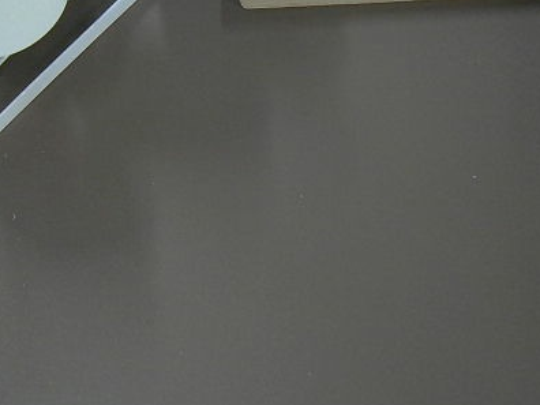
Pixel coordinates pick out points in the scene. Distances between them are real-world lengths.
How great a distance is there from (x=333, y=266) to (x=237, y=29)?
155 mm

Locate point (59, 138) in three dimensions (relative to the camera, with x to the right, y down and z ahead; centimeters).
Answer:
(-13.0, -4.0, 39.3)

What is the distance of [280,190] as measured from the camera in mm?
378

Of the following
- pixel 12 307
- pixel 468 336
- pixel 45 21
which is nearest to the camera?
pixel 45 21

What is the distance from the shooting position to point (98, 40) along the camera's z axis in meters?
0.393

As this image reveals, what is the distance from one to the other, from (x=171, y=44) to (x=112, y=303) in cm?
16.2

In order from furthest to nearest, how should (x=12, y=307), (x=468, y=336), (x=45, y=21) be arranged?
(x=12, y=307) > (x=468, y=336) > (x=45, y=21)

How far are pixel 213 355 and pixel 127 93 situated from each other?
16.7 centimetres

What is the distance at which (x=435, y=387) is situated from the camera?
364mm

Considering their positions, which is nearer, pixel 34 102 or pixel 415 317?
pixel 415 317

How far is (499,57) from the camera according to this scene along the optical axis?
14.52 inches

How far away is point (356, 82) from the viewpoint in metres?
0.376

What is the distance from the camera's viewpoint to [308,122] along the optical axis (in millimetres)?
378

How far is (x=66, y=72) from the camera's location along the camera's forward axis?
0.394 meters

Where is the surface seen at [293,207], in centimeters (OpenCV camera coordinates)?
(1.4, 0.3, 37.6)

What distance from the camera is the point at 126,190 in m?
0.387

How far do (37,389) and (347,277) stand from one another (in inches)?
7.76

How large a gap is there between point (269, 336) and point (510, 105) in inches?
7.67

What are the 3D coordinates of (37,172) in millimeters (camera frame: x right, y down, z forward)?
(-144, -19, 393)

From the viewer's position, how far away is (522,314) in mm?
361

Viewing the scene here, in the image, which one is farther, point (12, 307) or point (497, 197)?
point (12, 307)

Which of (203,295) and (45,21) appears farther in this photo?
(203,295)

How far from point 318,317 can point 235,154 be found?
0.354 ft
